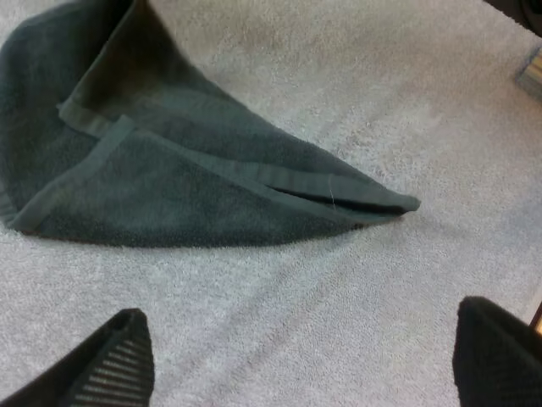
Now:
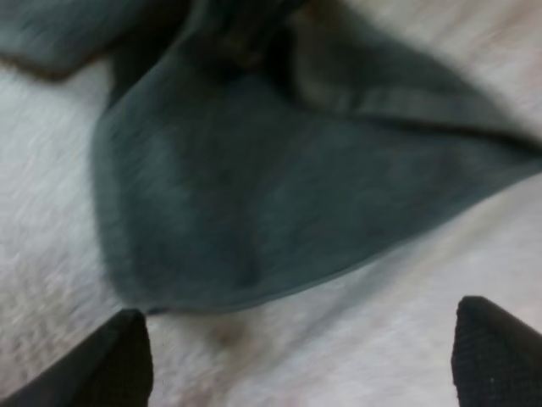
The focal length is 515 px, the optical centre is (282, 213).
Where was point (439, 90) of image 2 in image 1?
[316, 171]
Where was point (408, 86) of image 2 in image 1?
[293, 171]
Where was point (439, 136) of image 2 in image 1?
[319, 202]
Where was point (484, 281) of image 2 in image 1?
[363, 302]
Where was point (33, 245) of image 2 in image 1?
[19, 303]
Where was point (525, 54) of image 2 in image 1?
[383, 141]
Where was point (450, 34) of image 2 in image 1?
[324, 134]
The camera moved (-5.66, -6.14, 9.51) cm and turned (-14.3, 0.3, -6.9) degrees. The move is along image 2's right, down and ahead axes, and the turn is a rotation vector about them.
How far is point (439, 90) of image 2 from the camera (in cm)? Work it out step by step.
In image 1: (316, 171)
Lens distortion: small
With the camera's turn undone = (316, 171) rotated by (14.3, -0.3, 6.9) degrees = (328, 41)
Shift in x = 328 − 439 = -111 px
Pixels from centre = 328 − 282 = 46 px
Depth = (focal length × move right − pixels from centre × move ahead) / shift = (515 × (-5.66) − 46 × 9.51) / (-111) = (-2914.9 − 437.46) / (-111) = -3352.36 / (-111) = 30.2 cm
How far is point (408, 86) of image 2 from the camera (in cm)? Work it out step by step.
In image 1: (293, 171)
Lens distortion: small
With the camera's turn undone = (293, 171) rotated by (14.3, -0.3, 6.9) degrees = (304, 38)
Shift in x = 304 − 408 = -104 px
Pixels from centre = 304 − 282 = 22 px
Depth = (focal length × move right − pixels from centre × move ahead) / shift = (515 × (-5.66) − 22 × 9.51) / (-104) = (-2914.9 − 209.22) / (-104) = -3124.12 / (-104) = 30.0 cm
